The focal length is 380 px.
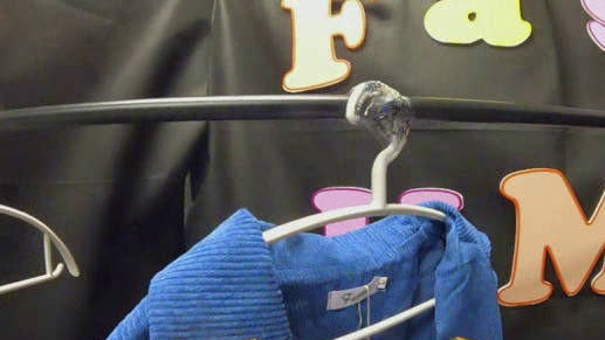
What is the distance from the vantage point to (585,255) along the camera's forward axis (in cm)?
53.5

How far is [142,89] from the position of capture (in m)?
0.796

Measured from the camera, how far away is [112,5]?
695 mm

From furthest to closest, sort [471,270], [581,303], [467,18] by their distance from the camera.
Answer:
[467,18] → [581,303] → [471,270]

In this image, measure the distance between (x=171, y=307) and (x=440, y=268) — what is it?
20.8 cm

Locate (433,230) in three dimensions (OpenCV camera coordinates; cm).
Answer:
(10.4, 5.6, 28.2)

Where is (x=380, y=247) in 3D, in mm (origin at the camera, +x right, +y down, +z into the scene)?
(57, 65, 265)

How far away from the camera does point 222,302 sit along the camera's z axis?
0.468 ft

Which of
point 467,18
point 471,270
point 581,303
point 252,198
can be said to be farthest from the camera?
point 252,198

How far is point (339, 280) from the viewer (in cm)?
22.6

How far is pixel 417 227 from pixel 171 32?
88.9 centimetres

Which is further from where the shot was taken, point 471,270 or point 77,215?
point 77,215

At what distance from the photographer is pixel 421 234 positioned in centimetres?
27.6

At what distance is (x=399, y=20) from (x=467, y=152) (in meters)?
0.372

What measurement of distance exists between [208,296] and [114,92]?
0.725 meters

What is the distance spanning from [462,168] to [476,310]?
46.3cm

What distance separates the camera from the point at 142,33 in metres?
0.794

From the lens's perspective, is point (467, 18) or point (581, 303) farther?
point (467, 18)

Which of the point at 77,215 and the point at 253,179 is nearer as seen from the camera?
the point at 77,215

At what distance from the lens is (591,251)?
20.87 inches

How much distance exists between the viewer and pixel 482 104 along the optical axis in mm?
238

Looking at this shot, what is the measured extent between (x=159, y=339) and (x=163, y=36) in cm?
92.5

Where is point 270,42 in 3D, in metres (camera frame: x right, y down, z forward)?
(-0.090, -0.375, 0.921)
